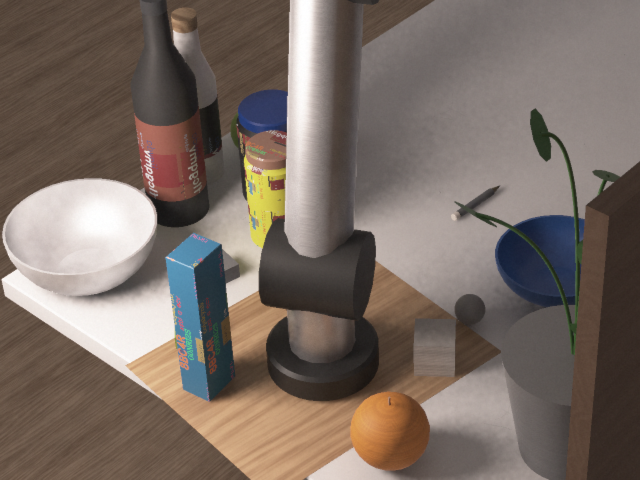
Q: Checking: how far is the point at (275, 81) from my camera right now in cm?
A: Measured from the camera, the point at (275, 81) is 394 cm away.
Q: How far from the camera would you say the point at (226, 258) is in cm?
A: The point at (226, 258) lies at roughly 193 cm from the camera.
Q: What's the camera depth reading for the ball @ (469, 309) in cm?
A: The photo places the ball @ (469, 309) at a depth of 183 cm.
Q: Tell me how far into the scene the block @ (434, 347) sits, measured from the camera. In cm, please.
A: The distance between the camera and the block @ (434, 347) comes out to 177 cm.
